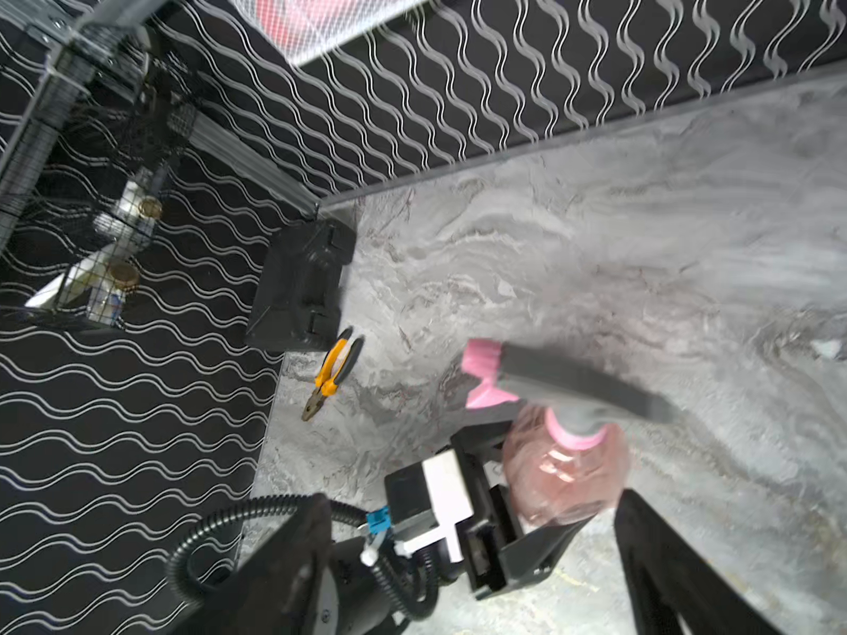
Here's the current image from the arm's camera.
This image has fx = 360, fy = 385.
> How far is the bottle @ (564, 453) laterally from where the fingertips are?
Right: 54mm.
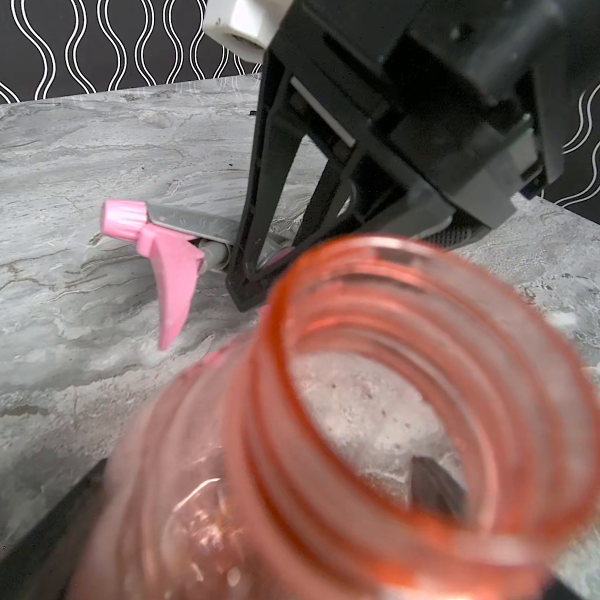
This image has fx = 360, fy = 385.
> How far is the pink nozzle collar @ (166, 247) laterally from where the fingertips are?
Left: 39mm.
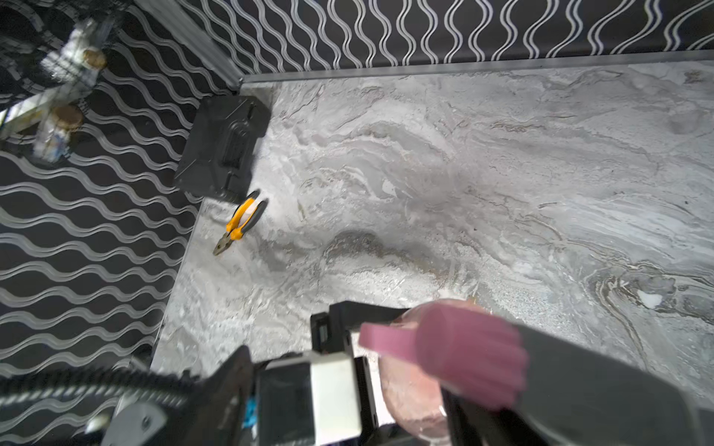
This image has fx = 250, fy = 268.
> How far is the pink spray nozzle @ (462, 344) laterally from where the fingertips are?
Right: 32mm.
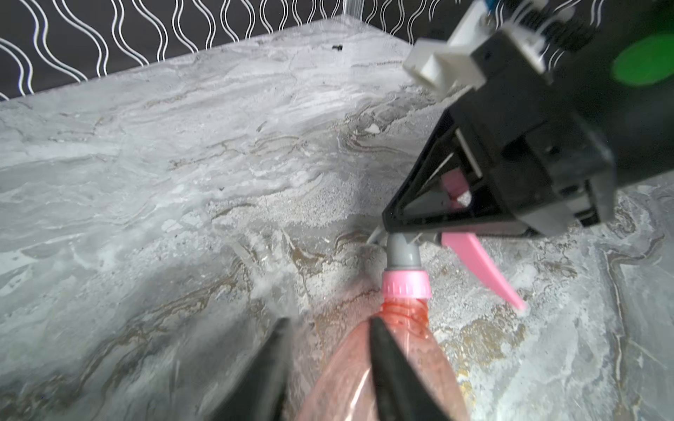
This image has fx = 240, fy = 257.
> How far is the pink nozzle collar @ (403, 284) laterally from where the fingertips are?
Right: 45mm.
